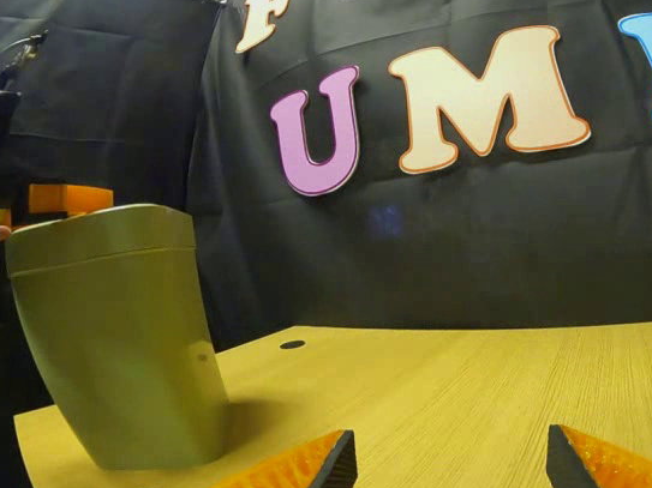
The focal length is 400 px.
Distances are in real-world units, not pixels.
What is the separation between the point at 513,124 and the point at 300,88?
0.585 meters

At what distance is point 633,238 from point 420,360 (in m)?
0.432

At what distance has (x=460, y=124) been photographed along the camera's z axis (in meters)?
0.663

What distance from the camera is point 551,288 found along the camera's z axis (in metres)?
0.579

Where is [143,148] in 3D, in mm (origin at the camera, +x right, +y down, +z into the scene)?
(-592, -328, 1047)

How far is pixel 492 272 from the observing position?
0.654m

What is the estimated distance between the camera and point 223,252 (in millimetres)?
1211

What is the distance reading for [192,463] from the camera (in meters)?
0.329

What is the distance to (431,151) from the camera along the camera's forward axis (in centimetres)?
71.0

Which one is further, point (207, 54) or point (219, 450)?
point (207, 54)

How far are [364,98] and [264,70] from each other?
17.11 inches

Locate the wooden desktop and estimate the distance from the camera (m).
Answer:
[524,385], 0.387 m

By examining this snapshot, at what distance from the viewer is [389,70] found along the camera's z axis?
2.506 ft

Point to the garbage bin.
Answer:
(115, 337)

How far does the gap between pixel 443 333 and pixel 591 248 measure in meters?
0.344

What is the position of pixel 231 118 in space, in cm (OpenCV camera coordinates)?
(-33.3, -44.9, 114.7)

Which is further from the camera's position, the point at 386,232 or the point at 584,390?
the point at 386,232

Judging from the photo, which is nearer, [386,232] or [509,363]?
[509,363]

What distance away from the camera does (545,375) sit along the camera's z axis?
0.396m
